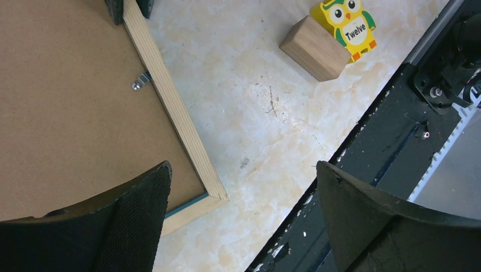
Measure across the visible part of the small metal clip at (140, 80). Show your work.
Real size ≈ 2.0 cm
Edge pixels: (132, 88), (149, 74)
Size in pixels = √((149 − 132)² + (88 − 74)²) = 22 px
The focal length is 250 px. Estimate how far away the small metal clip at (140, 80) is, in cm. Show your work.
Depth = focal length × real size ÷ size in pixels = 250 × 2.0 ÷ 22 = 22.7 cm
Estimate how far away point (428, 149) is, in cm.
31.0
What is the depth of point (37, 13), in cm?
18.8
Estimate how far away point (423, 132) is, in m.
0.303
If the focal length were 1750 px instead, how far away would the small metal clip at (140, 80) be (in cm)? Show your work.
Depth = focal length × real size ÷ size in pixels = 1750 × 2.0 ÷ 22 = 159.1 cm
